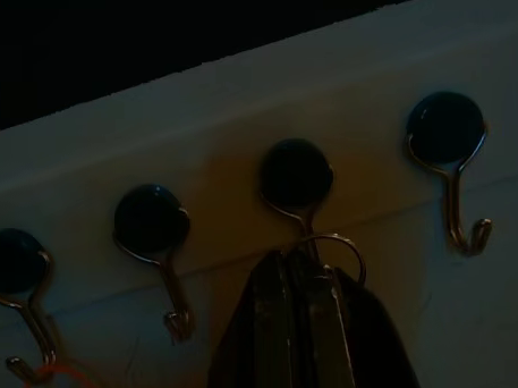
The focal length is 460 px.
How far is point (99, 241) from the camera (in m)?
0.118
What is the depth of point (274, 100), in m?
0.112
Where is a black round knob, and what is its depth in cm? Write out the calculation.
Pixel: (9, 262)
Opposite edges: (10, 228), (10, 293)
Size in pixels = 293 - 228 = 65 px
Real size ≈ 1.7 cm
Depth = focal length * real size / size in pixels = 460 * 1.7 / 65 = 12.0 cm
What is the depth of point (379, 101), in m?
0.112
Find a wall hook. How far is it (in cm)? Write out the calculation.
Pixel: (446, 126)
Opposite edges: (443, 92), (452, 243)
Size in pixels = sqrt((452 - 443)^2 + (243 - 92)^2) = 151 px
Real size ≈ 4.0 cm
Depth = focal length * real size / size in pixels = 460 * 4.0 / 151 = 12.2 cm
